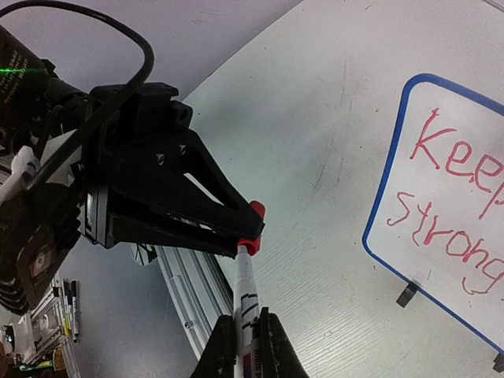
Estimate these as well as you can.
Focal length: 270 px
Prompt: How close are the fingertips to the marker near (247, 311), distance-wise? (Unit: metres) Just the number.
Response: 0.007

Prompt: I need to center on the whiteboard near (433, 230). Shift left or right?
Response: right

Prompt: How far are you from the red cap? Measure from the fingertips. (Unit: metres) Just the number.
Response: 0.054

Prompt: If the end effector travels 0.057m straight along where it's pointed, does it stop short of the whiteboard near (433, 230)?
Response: yes

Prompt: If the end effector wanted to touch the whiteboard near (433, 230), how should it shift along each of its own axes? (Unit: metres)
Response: right 0.166, down 0.033 and forward 0.104

